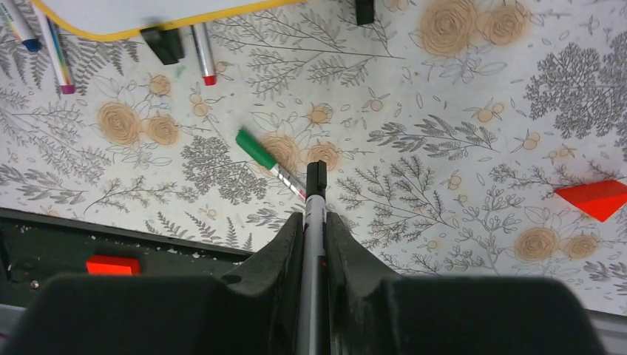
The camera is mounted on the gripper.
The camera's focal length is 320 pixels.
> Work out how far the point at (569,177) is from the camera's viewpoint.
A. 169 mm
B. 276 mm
B
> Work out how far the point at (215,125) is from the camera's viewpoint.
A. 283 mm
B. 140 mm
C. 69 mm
A
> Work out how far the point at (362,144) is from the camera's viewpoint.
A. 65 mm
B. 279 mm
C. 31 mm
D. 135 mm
B
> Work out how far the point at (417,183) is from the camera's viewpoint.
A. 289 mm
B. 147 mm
A
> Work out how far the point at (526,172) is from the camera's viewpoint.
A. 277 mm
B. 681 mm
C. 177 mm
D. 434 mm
A
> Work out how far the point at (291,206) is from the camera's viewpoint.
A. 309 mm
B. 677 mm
A
